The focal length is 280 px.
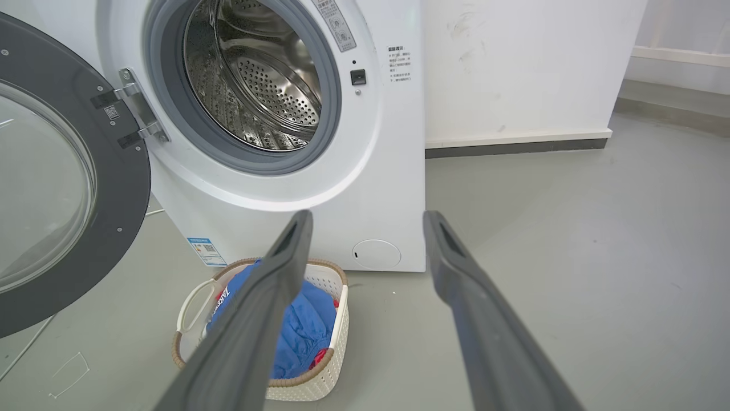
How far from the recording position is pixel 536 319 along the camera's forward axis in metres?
0.583

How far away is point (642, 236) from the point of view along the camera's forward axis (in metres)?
0.697

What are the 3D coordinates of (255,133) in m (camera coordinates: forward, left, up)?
(0.691, 0.262, 0.170)

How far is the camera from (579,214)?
790 mm

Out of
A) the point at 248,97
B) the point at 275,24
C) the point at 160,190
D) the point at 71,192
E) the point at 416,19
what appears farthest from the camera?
the point at 248,97

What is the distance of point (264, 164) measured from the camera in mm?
566

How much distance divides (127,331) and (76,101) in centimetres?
58.6

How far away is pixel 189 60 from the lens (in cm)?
54.7

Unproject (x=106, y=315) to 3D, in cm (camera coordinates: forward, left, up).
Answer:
(75.7, 71.1, -31.4)

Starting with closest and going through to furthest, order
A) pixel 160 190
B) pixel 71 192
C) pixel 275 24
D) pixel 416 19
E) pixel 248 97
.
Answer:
pixel 416 19 → pixel 71 192 → pixel 160 190 → pixel 275 24 → pixel 248 97

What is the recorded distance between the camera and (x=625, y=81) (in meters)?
1.294

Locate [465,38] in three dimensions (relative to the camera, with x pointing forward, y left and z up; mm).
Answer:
(871, -323, 513)

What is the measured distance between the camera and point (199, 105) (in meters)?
0.576

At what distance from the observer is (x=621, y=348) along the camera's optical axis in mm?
510

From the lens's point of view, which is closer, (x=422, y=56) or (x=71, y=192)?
(x=422, y=56)

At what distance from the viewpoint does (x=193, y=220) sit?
0.676 metres

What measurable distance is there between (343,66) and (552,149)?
3.193 ft

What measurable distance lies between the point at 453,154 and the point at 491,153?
0.147m

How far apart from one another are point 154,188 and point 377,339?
0.598 meters

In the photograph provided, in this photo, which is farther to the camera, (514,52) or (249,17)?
(514,52)

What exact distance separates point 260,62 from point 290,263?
86.4cm

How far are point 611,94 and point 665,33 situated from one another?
1.978 feet

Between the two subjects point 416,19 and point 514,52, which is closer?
point 416,19
